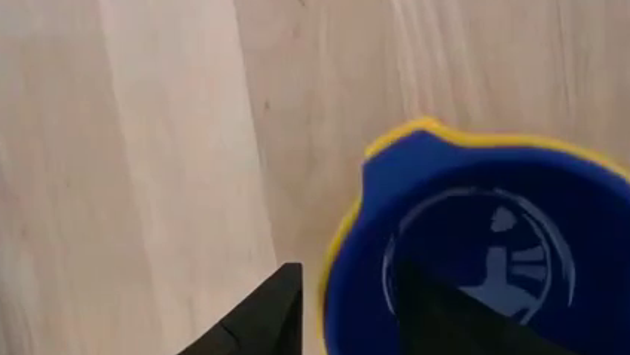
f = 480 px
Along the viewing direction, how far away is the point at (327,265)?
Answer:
Looks like 155 millimetres.
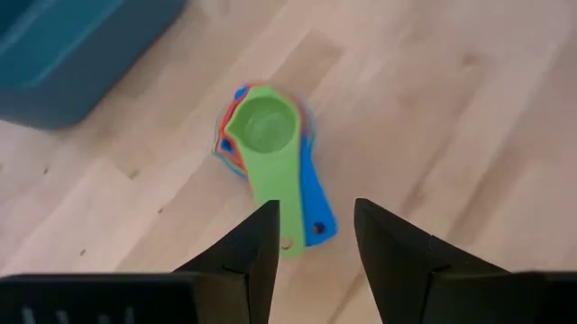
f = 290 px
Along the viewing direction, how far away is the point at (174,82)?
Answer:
Looks like 326 millimetres.
